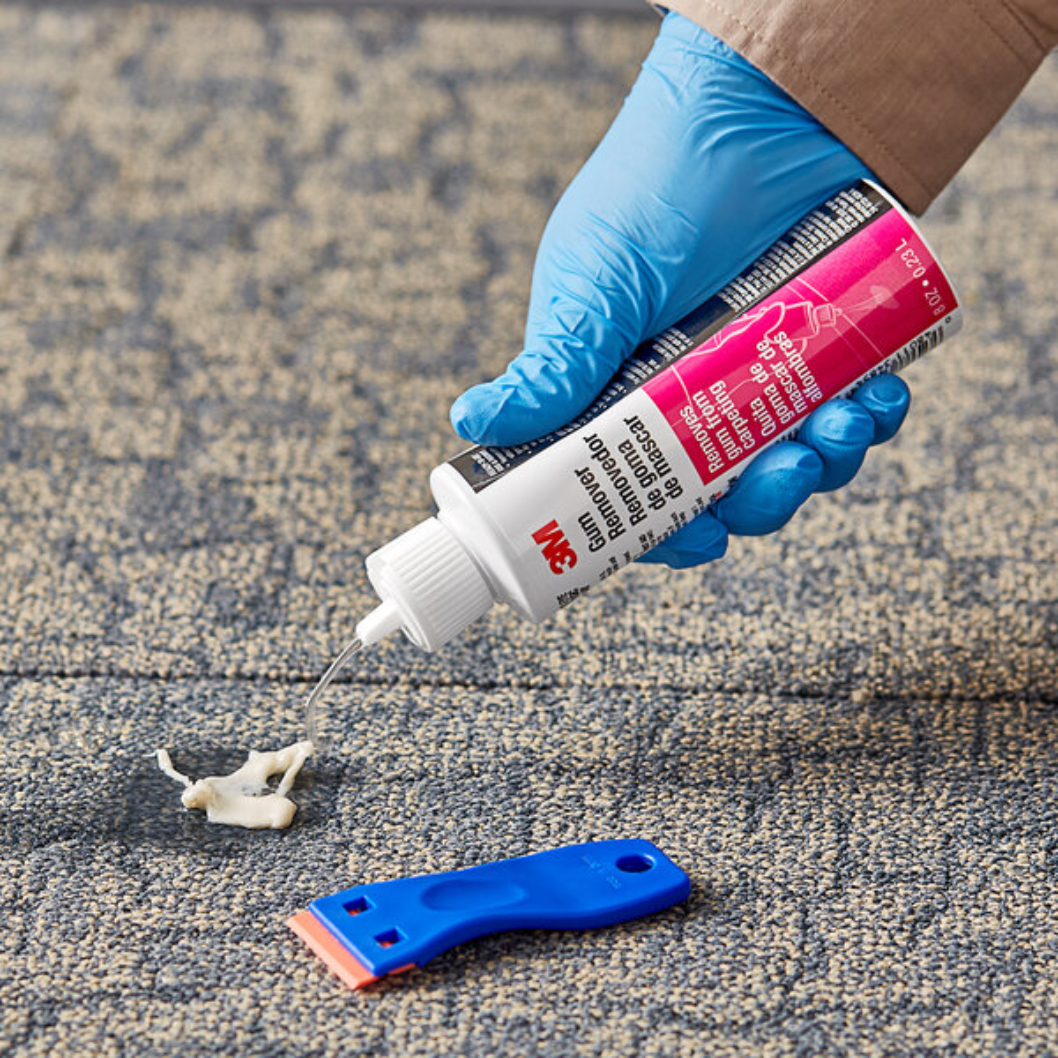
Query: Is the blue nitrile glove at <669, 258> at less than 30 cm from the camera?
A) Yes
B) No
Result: B
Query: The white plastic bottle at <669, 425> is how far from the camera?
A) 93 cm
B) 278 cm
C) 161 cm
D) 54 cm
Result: D
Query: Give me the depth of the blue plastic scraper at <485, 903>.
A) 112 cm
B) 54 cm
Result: B
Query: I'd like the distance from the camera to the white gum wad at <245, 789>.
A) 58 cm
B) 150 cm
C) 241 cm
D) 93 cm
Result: A
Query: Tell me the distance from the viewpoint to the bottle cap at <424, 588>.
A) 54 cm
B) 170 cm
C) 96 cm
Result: A
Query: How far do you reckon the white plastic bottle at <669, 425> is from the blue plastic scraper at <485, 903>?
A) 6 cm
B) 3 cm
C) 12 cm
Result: C
